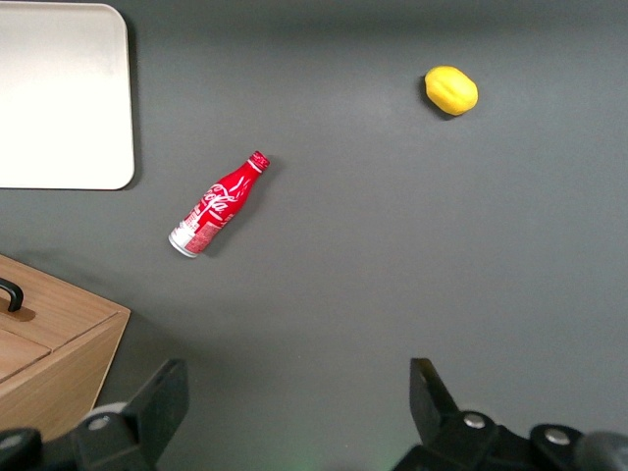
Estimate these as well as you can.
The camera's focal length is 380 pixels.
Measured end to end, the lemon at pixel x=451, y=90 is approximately eighty-three millimetres.
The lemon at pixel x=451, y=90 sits five hundred thirty-seven millimetres from the camera.
